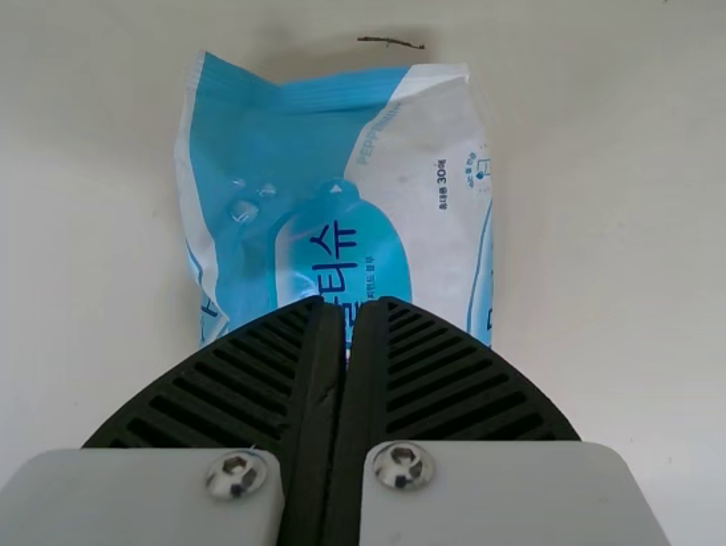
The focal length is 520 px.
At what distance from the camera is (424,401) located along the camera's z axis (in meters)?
0.085

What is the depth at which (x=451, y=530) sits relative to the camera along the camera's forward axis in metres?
0.058

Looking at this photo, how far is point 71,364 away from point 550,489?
0.618 feet

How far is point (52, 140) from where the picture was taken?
0.175 m

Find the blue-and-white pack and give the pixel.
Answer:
[274,149]

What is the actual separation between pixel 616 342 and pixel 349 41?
5.96 inches

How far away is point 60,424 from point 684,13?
271 millimetres

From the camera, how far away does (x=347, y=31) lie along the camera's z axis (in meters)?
0.168

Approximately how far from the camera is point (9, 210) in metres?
0.181

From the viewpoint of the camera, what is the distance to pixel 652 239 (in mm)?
191

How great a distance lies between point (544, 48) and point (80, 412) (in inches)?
8.49

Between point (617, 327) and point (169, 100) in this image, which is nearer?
point (169, 100)

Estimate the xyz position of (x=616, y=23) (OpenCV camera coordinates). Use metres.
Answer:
(0.086, -0.085, 0.169)

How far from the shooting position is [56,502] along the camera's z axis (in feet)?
0.209

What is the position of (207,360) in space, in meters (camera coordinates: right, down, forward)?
(-0.029, 0.016, 0.097)

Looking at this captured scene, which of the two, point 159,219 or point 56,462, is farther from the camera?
point 159,219

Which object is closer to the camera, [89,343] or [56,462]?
[56,462]

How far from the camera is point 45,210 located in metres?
0.181
